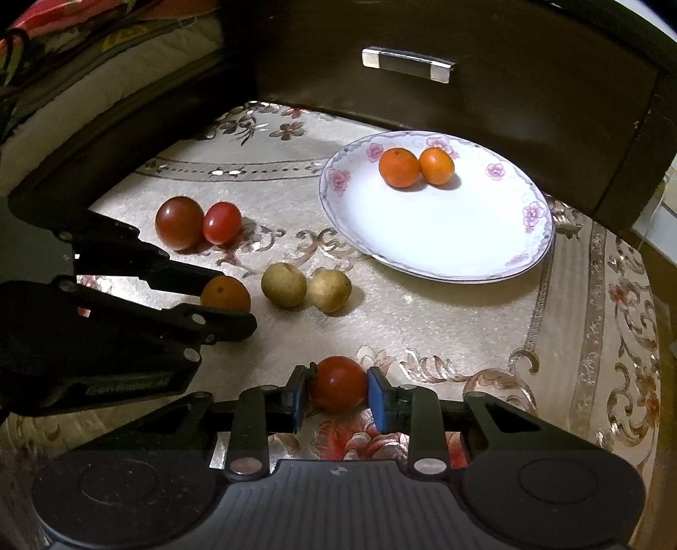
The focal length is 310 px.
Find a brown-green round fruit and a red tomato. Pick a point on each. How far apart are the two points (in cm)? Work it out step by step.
Brown-green round fruit: at (283, 283), depth ≈ 18.5 cm
Red tomato: at (222, 224), depth ≈ 21.4 cm
Gap in the image plane ≈ 6.9 cm
Depth gap = 21.4 - 18.5 = 2.9 cm
Straight-line distance = √(gap in the image plane² + depth gap²) = √(6.9² + 2.9²) = 7.5 cm
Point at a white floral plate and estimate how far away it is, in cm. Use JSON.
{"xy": [485, 226], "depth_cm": 22.5}
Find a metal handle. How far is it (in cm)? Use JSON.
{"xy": [412, 64], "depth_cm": 22.2}
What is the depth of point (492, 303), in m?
0.193
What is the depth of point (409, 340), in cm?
18.2
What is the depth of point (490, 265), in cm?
19.4
